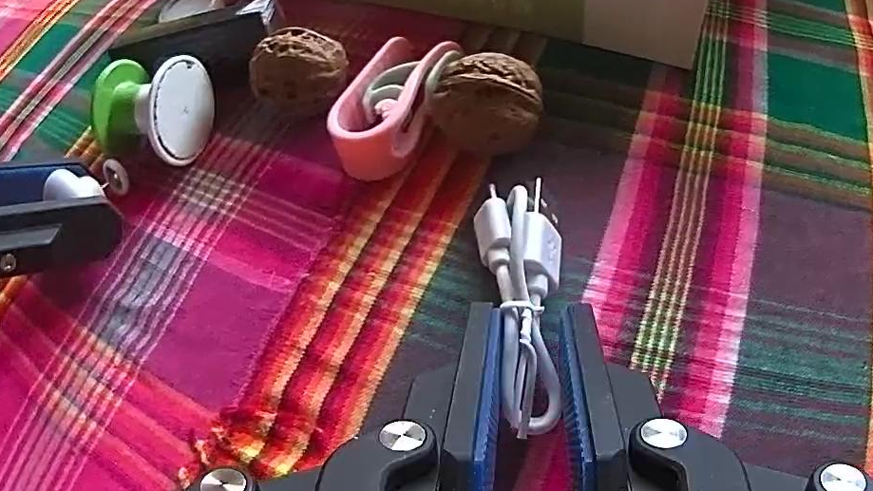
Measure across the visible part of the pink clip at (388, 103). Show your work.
True size ≈ 2.5 cm
Endpoints: (347, 85), (426, 120)
Apparent size = sqrt((426 - 347)^2 + (120 - 85)^2) = 86 px
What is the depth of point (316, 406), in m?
0.118
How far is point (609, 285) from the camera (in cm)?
13.7
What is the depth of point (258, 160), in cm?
16.6
